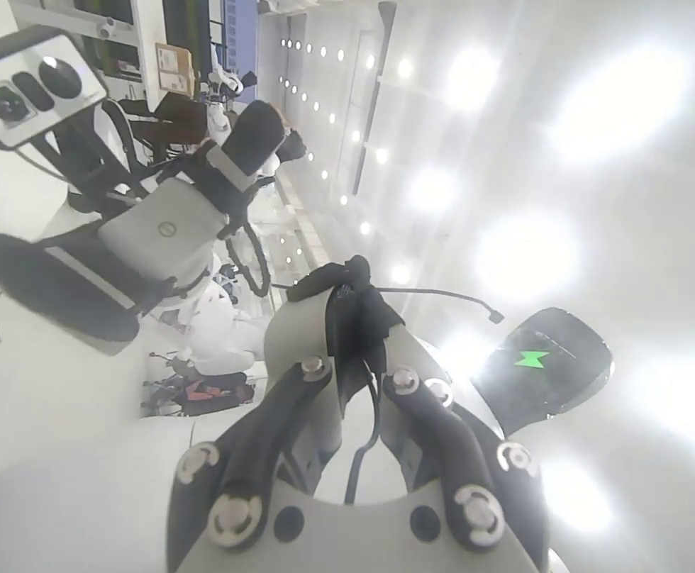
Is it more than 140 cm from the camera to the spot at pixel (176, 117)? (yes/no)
Yes
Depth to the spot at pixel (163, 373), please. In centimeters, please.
344 cm
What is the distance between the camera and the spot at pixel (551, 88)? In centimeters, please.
380 cm
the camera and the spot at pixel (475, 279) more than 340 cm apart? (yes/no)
Yes
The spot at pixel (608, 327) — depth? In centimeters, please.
331 cm
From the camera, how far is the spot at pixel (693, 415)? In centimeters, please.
275 cm
